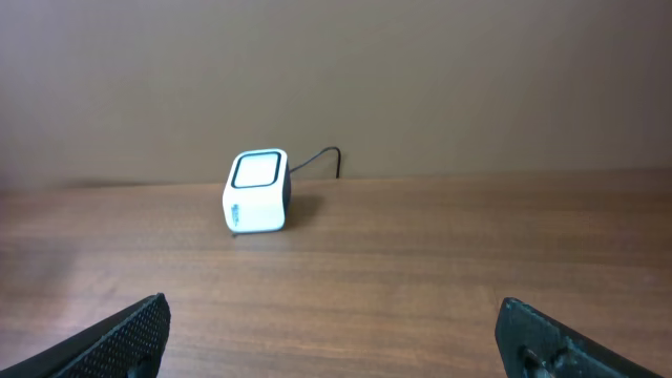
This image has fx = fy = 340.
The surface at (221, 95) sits 61 cm from the camera.
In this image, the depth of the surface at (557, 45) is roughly 48 cm.
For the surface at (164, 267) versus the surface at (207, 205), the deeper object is the surface at (207, 205).
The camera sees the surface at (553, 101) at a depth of 52 cm.
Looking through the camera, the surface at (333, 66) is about 55 cm away.
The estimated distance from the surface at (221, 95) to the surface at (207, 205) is 20 cm.
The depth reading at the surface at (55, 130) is 72 cm.
